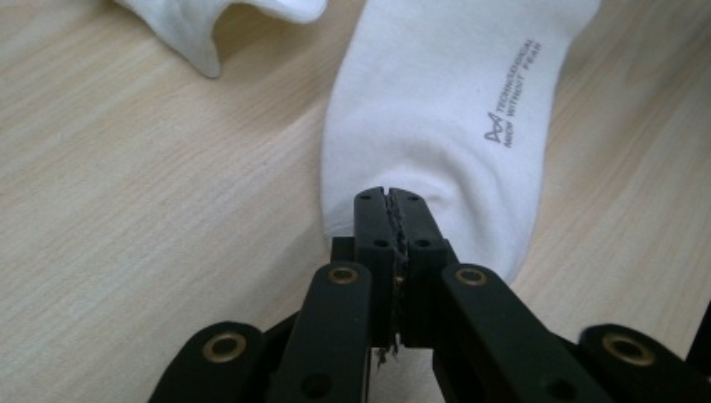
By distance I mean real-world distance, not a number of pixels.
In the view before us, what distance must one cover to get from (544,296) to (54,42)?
0.18 metres

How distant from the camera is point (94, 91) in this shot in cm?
11.9

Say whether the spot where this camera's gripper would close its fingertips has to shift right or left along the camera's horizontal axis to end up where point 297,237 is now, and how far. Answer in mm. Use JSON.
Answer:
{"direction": "left", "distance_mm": 27}

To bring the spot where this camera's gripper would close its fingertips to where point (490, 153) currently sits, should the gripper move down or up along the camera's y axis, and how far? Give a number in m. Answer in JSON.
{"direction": "up", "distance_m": 0.022}

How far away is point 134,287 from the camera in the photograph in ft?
0.33

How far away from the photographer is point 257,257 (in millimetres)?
108

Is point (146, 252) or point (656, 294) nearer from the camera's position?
point (146, 252)

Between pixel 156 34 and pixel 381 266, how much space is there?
4.73 inches

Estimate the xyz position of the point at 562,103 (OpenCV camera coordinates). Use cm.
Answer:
(8.5, -4.1, 14.9)

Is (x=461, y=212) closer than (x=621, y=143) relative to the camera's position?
Yes

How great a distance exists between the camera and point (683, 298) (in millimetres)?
125

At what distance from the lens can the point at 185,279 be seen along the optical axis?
0.336 ft

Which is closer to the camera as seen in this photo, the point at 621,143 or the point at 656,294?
the point at 656,294

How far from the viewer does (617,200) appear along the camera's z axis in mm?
136

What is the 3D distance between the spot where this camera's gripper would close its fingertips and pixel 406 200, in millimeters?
22

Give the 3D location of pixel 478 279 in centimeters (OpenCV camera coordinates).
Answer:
(2.3, 1.5, 6.9)

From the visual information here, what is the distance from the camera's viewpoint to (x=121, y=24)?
0.427ft

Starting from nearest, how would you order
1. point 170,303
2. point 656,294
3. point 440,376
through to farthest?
point 440,376 < point 170,303 < point 656,294

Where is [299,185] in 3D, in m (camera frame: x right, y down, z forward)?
(-0.018, -0.005, 0.118)

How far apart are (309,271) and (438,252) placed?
0.156ft

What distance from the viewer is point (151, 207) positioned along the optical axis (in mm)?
108

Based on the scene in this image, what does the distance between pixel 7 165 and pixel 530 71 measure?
0.18 meters

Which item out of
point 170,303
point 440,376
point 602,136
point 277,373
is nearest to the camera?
point 277,373

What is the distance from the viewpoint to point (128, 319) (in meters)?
0.10

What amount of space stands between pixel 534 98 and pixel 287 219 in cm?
10.4

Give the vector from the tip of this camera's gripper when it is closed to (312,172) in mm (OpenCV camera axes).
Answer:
(-23, -17, 4)

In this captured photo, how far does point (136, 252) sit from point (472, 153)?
10.2cm
